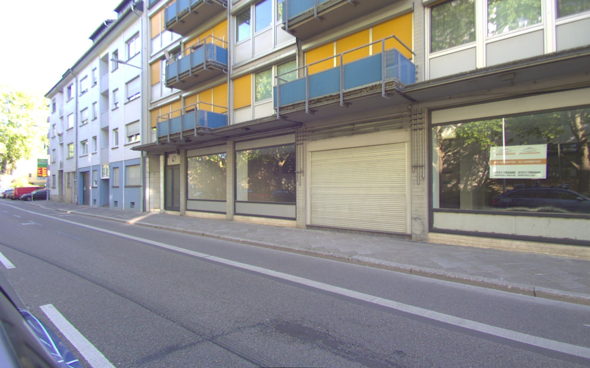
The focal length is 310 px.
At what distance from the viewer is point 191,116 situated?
12.7m

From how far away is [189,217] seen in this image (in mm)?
15524

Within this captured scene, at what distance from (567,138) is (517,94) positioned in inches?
213

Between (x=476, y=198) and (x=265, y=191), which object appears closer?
(x=476, y=198)

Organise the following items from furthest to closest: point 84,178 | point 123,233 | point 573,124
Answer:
point 84,178
point 123,233
point 573,124

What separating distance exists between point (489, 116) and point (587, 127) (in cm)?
363

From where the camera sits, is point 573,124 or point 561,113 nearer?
point 561,113

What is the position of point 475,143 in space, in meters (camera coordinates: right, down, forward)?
(7.02, -1.44, 11.63)

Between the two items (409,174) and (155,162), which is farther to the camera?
(155,162)

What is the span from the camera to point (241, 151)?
42.2 ft

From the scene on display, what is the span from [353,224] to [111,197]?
20.3 m

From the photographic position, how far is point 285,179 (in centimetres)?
2144

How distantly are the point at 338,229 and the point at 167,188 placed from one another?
11.3 metres

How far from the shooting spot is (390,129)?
8502 mm

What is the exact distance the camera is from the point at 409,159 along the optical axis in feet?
26.8

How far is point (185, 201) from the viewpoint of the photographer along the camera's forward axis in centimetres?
1582

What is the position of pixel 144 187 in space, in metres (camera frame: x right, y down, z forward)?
(-8.96, 0.28, 18.84)

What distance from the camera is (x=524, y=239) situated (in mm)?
6551

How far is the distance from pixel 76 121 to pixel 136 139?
46.1ft

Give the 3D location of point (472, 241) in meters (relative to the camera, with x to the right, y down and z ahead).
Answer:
(4.25, 1.34, 7.17)

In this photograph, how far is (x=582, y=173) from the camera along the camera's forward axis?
52.7 ft

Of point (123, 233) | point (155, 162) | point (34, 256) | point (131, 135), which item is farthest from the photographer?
point (131, 135)

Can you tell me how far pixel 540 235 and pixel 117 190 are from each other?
2343cm
